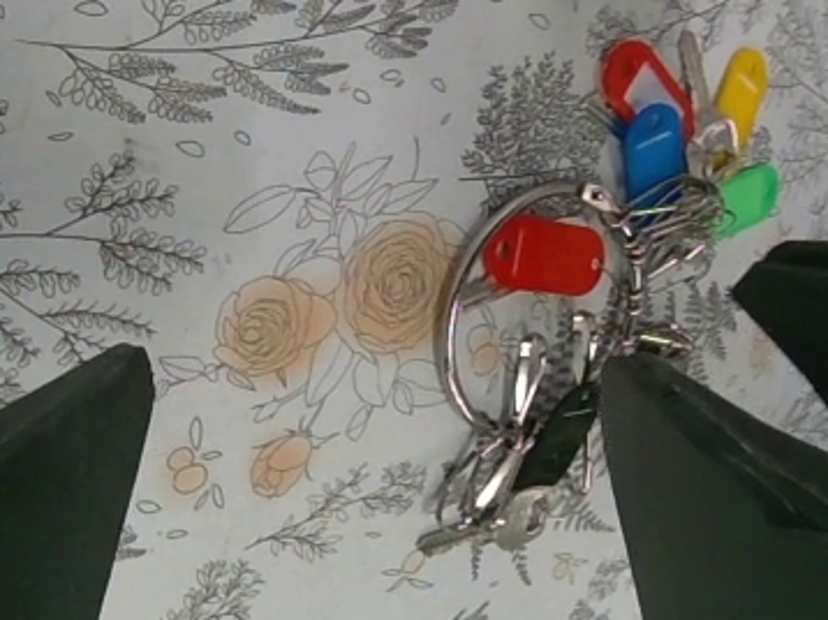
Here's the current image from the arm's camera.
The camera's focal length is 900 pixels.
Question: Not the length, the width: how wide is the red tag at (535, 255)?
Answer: 2.2 cm

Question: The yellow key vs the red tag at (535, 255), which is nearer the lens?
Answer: the red tag

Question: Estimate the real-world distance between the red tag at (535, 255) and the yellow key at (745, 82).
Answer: 11.3 cm

